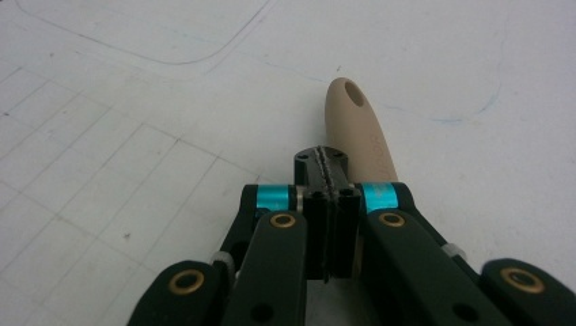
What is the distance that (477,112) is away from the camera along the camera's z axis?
0.137m

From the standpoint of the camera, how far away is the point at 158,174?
0.117 metres

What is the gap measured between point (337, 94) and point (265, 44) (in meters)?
0.073

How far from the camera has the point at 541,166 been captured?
0.402 feet

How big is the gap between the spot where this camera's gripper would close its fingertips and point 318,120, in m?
0.033

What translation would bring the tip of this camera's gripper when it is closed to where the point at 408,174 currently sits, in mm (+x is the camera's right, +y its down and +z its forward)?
(40, -2, 7)

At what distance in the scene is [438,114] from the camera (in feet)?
0.445

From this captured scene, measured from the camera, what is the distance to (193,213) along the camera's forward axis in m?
0.109

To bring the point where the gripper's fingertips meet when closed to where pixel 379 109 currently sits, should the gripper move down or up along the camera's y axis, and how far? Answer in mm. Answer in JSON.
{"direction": "up", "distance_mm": 31}

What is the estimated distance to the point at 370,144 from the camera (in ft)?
0.305

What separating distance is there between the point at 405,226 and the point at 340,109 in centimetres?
5.0

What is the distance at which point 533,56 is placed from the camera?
0.517ft

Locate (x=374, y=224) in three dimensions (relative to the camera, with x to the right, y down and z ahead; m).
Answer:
(0.019, 0.013, 0.063)

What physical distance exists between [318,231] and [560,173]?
11.6 centimetres

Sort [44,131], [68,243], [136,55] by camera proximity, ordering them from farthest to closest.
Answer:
[136,55] → [44,131] → [68,243]

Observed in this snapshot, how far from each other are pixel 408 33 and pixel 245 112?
0.105 metres

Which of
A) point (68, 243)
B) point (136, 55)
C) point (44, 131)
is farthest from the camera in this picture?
point (136, 55)

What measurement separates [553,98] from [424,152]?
7.8 centimetres

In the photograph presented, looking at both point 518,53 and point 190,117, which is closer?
point 190,117

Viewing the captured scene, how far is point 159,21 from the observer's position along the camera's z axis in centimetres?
16.7

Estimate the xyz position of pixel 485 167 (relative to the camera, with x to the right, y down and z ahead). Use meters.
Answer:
(0.082, 0.002, 0.122)

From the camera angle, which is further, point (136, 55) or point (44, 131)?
point (136, 55)

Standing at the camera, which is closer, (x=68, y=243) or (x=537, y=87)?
(x=68, y=243)

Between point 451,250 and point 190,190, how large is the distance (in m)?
0.089

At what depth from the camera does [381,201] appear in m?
0.073

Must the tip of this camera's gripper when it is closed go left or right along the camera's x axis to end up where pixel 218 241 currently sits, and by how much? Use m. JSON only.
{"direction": "left", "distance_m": 0.033}

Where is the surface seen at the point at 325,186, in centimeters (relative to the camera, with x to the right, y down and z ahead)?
(1.0, 0.6, 7.6)
